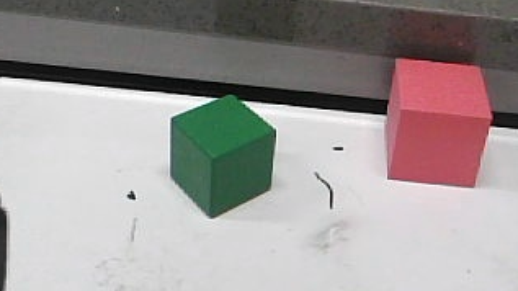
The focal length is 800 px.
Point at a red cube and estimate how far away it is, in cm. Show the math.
Location: (438, 120)
Endpoints: (433, 181), (445, 64)
Size in pixels = √((445 - 433)² + (181 - 64)²) = 118 px
Real size ≈ 7.9 cm
Distance = focal length × real size / size in pixels = 800 × 7.9 / 118 = 53.6 cm
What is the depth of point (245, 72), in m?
0.592
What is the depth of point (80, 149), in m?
0.534
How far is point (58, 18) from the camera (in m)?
0.573
